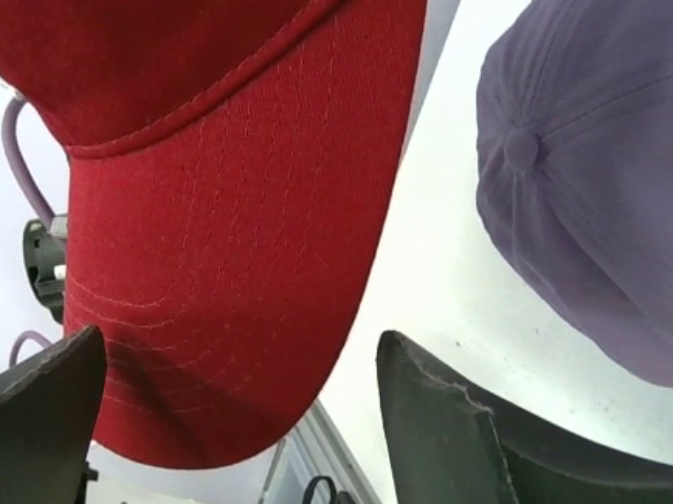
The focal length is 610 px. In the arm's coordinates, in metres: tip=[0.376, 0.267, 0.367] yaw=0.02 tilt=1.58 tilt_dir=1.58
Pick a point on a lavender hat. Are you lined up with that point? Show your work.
Lavender hat: pixel (617, 199)
Going straight down, the gripper lands at: (239, 341)
Offset right in the picture ≈ 0.043 m
Offset up in the picture ≈ 0.053 m
Picture right, in the arm's axes = (cos(yaw), sin(yaw)) = (cos(0.02), sin(0.02)) = (1.000, 0.020)
Picture up, in the arm's axes = (-sin(yaw), cos(yaw)) = (-0.020, 1.000)
Move = offset right · picture right + offset up · picture up = 0.043 · (1.000, 0.020) + 0.053 · (-0.020, 1.000) = (0.042, 0.054) m
Goal = tip + move = (0.376, 0.267) + (0.042, 0.054) = (0.418, 0.321) m
Distance to move = √(0.042² + 0.054²) = 0.068 m
Lined up (within 0.02 m)? 0.068 ≥ 0.02, so no
